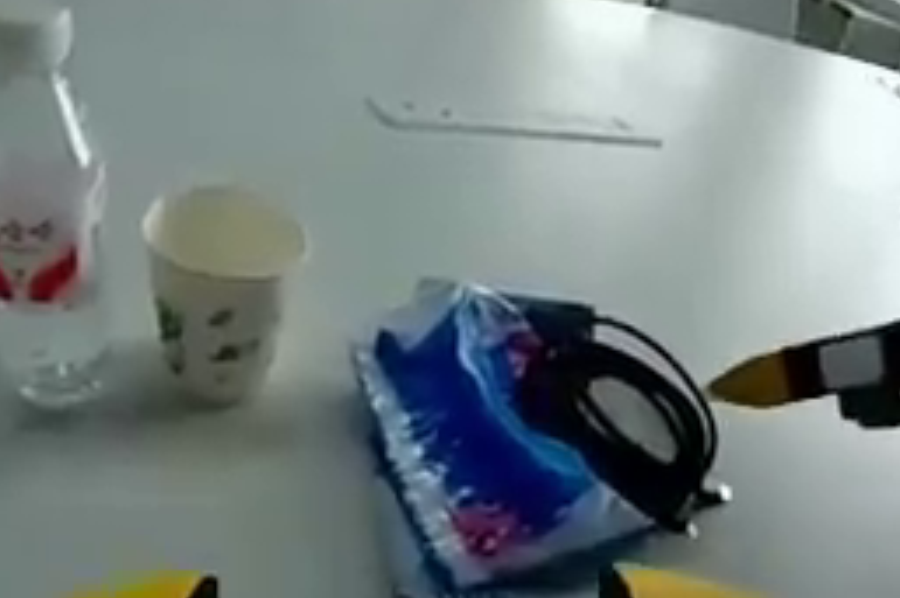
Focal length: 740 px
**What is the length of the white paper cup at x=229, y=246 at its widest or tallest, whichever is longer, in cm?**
around 9.6 cm

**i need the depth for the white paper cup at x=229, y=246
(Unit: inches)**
Its depth is about 12.9 in.

